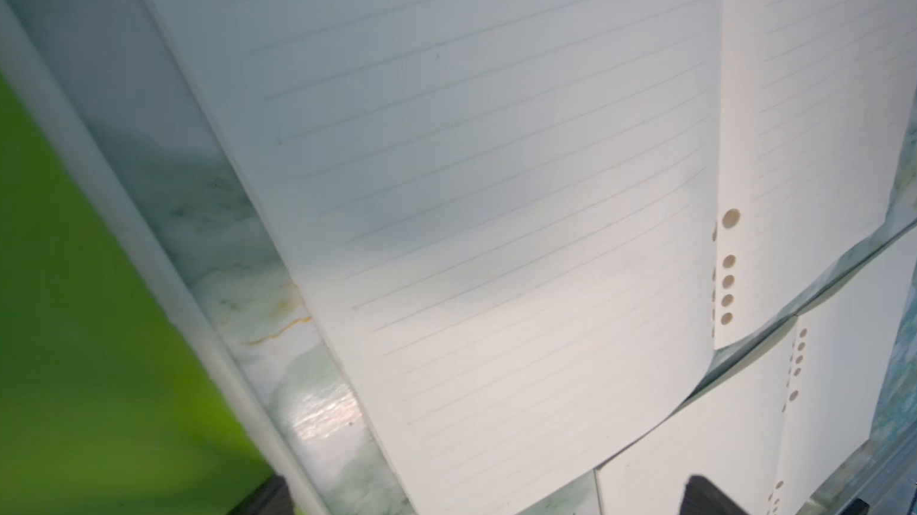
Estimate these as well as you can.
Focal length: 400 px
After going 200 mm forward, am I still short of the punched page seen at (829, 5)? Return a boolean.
false

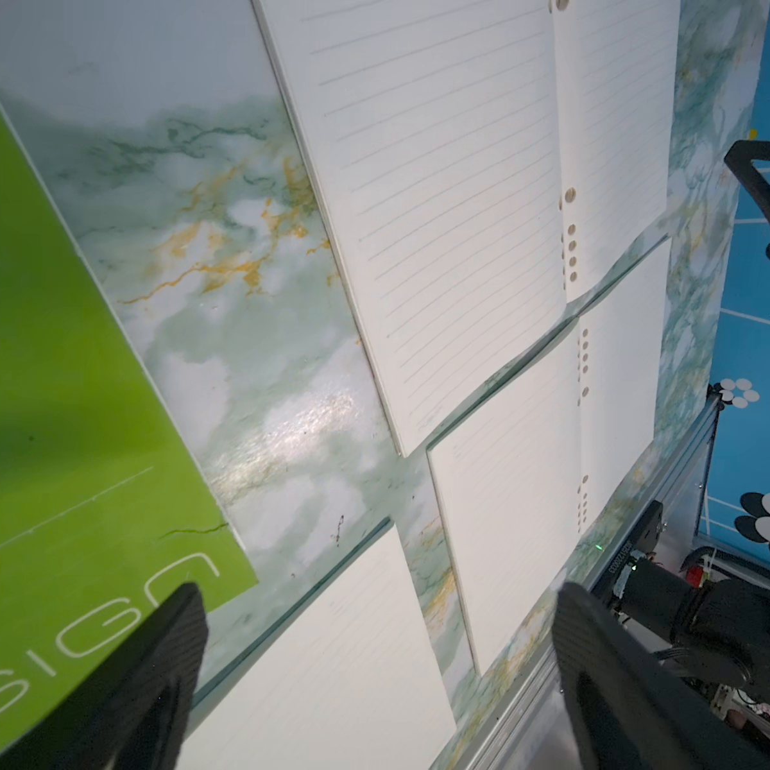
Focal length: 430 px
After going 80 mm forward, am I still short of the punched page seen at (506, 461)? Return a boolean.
true

